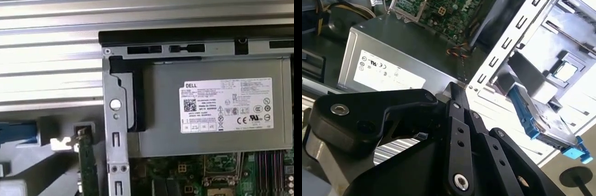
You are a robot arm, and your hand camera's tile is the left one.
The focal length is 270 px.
Please work out how wide the grey metal power box at column 214, row 111 is. 75 millimeters
Measure the grey metal power box at column 214, row 111 for me, longest side. 122 millimeters
Tell me how far into the scene the ram at column 86, row 174 sits, measured from the camera. 310 millimeters
